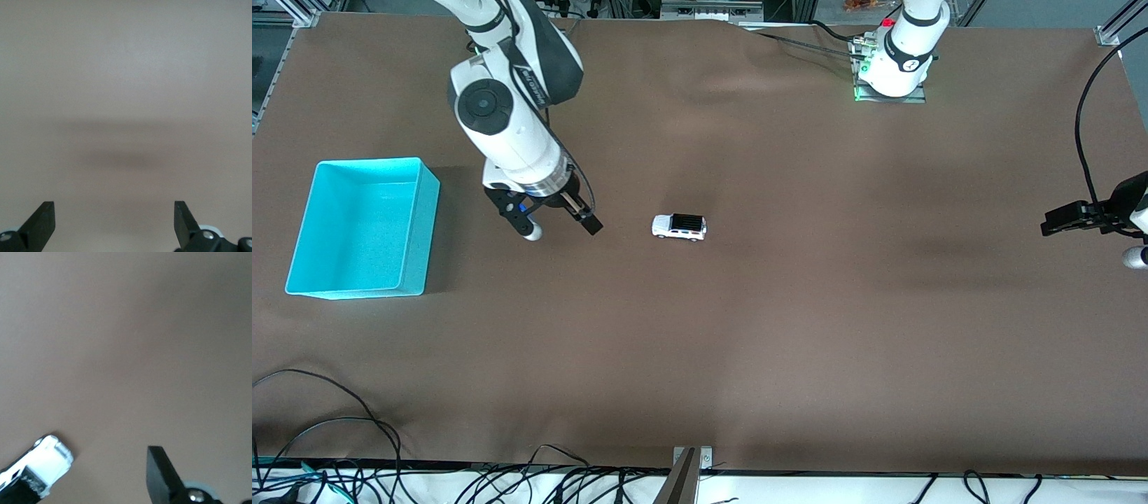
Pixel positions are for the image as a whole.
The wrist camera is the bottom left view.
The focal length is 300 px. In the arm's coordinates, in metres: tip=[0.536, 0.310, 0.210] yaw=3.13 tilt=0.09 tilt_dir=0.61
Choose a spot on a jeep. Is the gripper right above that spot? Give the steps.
Jeep: pixel (27, 479)
Spot straight below the gripper: (83, 361)
Error right in the image ≈ -0.066 m
Error up in the image ≈ -0.136 m
Image right, in the arm's axes = (cos(yaw), sin(yaw)) = (cos(3.13), sin(3.13)) = (-1.000, 0.012)
Image up, in the arm's axes = (-sin(yaw), cos(yaw)) = (-0.012, -1.000)
Move = error right × image right + error up × image up = -0.066 × (-1.000, 0.012) + (-0.136) × (-0.012, -1.000) = (0.068, 0.135) m
Goal = tip + move = (0.536, 0.310) + (0.068, 0.135) = (0.604, 0.445) m
Distance to move = √(0.068² + 0.135²) = 0.151 m
Lined up (within 0.02 m)? 0.151 ≥ 0.02, so no
